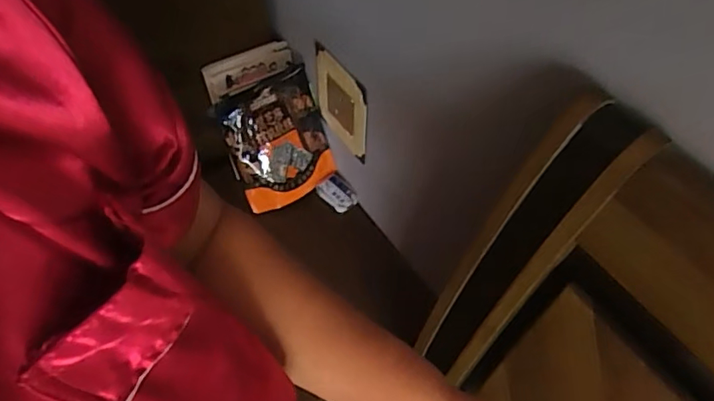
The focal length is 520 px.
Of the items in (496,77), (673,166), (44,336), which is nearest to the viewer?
(44,336)

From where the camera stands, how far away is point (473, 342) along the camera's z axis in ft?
1.885

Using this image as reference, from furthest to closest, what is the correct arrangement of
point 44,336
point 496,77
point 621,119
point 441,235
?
point 441,235 > point 496,77 > point 621,119 > point 44,336

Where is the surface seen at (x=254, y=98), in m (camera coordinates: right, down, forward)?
(-0.200, -0.200, 1.017)

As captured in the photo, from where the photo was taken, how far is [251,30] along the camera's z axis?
3.540 feet

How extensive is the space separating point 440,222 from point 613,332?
0.467 metres

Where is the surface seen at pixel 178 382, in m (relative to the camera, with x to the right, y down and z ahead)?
(-0.070, 0.071, 0.202)

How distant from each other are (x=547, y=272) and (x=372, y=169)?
586 mm

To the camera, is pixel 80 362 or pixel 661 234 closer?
pixel 80 362

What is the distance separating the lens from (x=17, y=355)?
14.8cm

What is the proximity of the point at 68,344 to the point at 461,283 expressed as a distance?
46.7 centimetres

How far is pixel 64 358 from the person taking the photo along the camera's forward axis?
0.156m

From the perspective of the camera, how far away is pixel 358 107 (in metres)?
0.953

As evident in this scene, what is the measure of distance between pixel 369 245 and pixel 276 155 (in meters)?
0.272

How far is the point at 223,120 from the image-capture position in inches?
40.48

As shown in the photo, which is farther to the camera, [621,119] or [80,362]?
[621,119]

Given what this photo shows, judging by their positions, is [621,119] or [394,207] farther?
[394,207]

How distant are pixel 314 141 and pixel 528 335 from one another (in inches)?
28.83

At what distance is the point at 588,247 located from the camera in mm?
444

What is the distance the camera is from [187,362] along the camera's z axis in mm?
207

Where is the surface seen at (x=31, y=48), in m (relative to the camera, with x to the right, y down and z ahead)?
(-0.093, -0.043, 0.148)

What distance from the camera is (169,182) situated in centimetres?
23.9

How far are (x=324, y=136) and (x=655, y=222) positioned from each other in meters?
0.820
